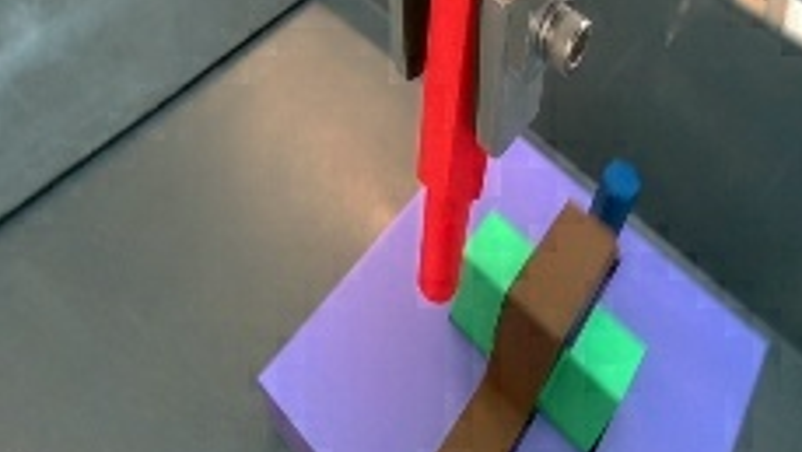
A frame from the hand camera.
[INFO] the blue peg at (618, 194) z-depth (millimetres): 319
